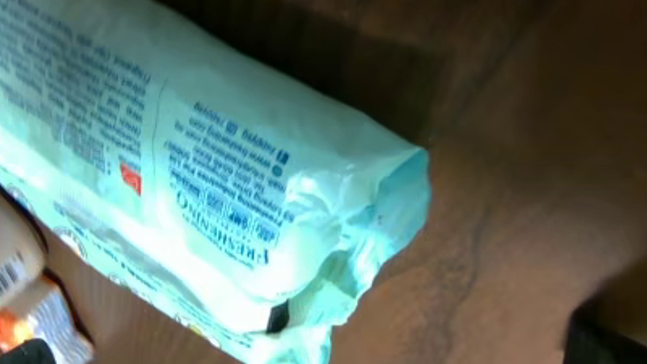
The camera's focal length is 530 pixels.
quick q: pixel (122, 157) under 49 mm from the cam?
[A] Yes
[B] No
B
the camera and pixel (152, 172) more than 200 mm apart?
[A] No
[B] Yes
A
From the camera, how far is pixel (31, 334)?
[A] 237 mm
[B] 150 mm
A
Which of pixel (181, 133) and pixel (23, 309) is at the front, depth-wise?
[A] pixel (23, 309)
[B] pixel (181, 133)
B
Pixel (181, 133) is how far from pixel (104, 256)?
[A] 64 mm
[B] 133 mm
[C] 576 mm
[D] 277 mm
A
